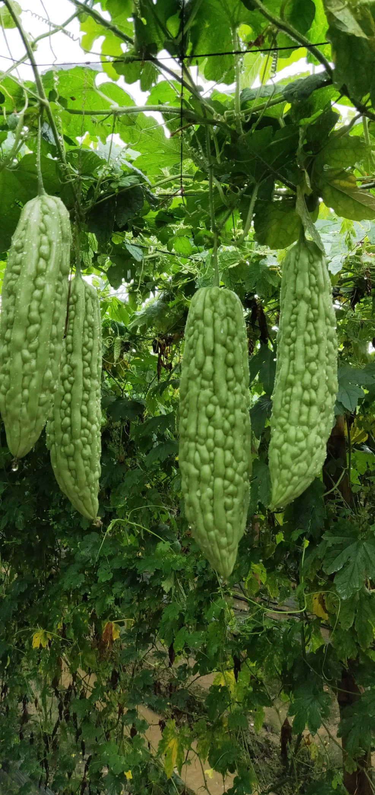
Q1. please estimate depth for the bumpy green gourd located at 214,425
Use a full sentence.
A1. In this image, the depth of the bumpy green gourd located at 214,425 is roughly 57.3 centimetres.

Q2. Could you estimate how far the vine stem located at 213,210 is from the camera? Use a full sentence.
A2. The vine stem located at 213,210 is at a depth of 64.1 centimetres.

Q3. Which is the more distant of the spot at pixel 90,431 and the spot at pixel 31,328? Use a full sentence.
A3. When the spot at pixel 90,431 and the spot at pixel 31,328 are compared by camera distance, the farther is the spot at pixel 90,431.

Q4. depth of the spot at pixel 188,445
Use a full sentence.
A4. The spot at pixel 188,445 appears at a camera distance of 58.0 centimetres.

Q5. The spot at pixel 121,200 is how far from the camera? Use a full sentence.
A5. From where the picture was taken, the spot at pixel 121,200 is about 91.7 centimetres away.

